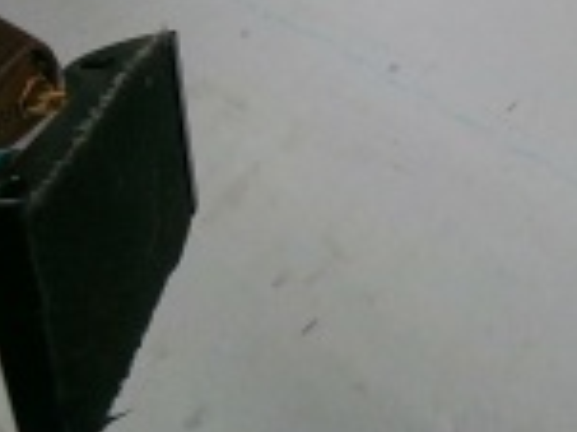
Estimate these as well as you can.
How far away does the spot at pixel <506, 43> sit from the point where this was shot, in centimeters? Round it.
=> It's 25 cm away.
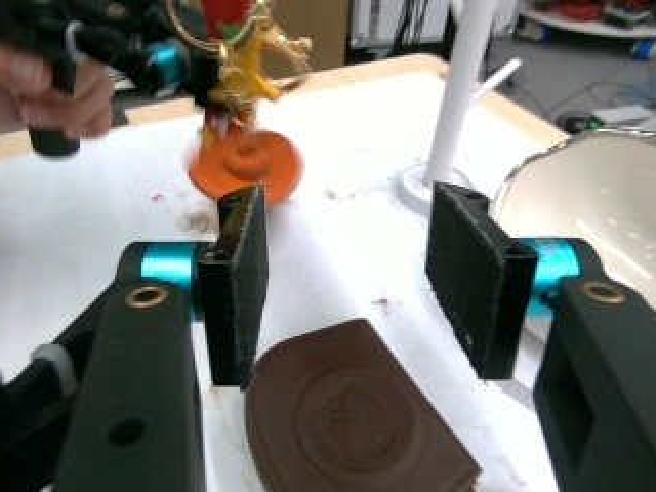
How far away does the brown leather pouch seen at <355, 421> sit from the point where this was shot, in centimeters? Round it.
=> It's 21 cm away.
